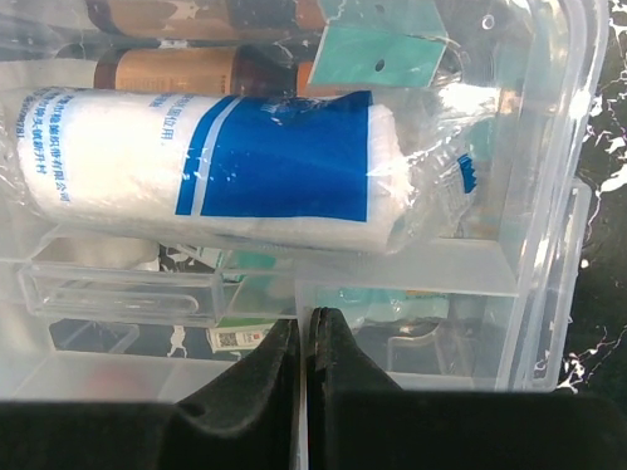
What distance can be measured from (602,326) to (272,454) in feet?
0.792

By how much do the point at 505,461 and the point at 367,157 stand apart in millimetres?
125

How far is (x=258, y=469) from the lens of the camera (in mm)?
59

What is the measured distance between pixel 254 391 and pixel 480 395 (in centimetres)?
5.5

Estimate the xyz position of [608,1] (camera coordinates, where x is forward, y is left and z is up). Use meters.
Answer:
(0.212, -0.128, 0.101)

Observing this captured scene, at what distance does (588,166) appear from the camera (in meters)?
0.232

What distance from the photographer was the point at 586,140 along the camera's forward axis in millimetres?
228

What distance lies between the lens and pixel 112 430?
3.2 centimetres

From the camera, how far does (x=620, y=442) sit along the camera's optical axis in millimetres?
31

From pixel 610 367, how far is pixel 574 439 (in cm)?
27.6

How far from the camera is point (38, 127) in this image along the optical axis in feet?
0.491

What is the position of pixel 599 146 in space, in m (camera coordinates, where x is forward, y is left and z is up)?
(0.228, -0.135, 0.042)

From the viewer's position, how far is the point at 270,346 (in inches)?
4.23

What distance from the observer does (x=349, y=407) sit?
0.039m

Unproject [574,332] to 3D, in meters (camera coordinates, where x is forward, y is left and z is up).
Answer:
(0.256, -0.141, -0.052)

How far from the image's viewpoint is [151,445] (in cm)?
3.3
